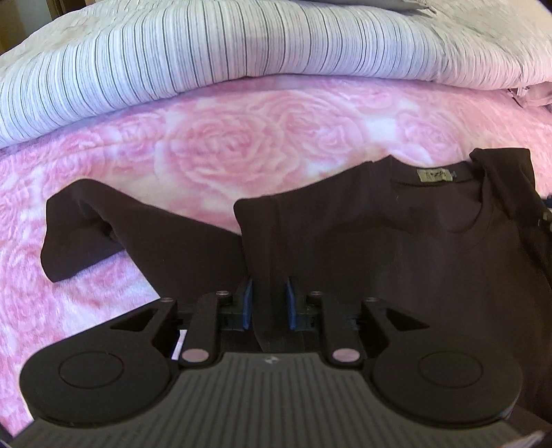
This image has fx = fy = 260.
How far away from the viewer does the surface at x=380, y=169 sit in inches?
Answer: About 9.1 inches from the camera.
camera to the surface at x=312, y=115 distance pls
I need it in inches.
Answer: Roughly 11.1 inches from the viewpoint.
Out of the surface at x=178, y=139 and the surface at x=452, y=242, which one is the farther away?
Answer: The surface at x=178, y=139 is more distant.
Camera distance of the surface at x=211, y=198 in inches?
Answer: That's 9.1 inches.
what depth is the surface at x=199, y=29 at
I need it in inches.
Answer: About 8.9 inches from the camera.
